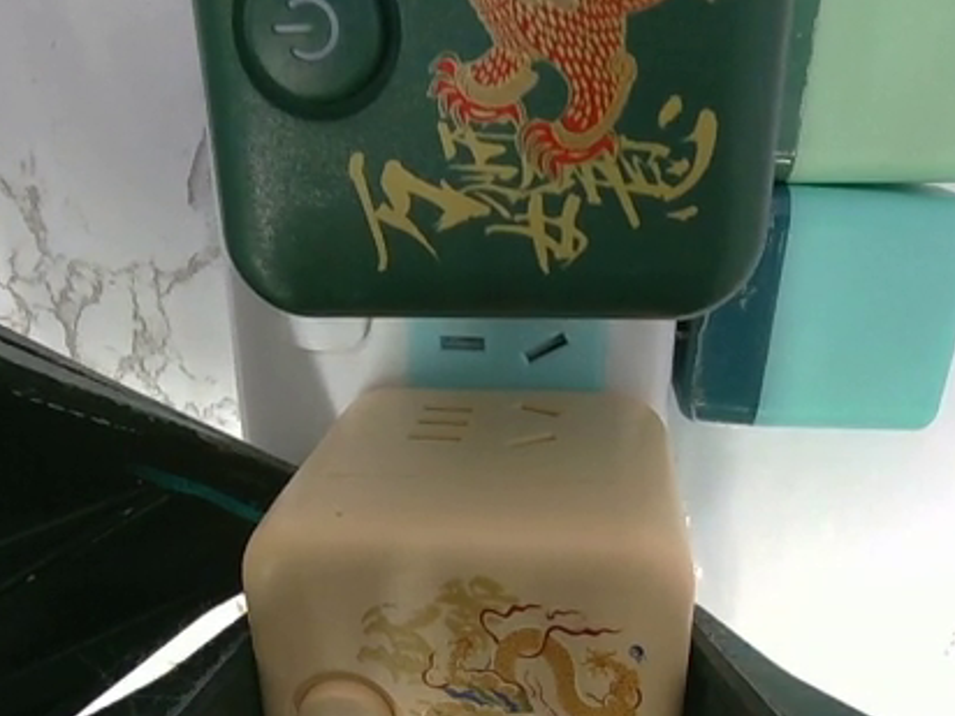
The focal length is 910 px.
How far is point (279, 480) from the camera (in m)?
0.151
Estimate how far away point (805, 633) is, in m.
0.210
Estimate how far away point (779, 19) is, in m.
0.082
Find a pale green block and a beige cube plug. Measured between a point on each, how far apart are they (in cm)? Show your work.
Pale green block: pixel (923, 17), depth ≈ 13.2 cm
Beige cube plug: pixel (471, 573), depth ≈ 10.9 cm
Gap in the image plane ≈ 10.4 cm
Depth gap = 13.2 - 10.9 = 2.3 cm
Distance = √(gap in the image plane² + depth gap²) = √(10.4² + 2.3²) = 10.7 cm
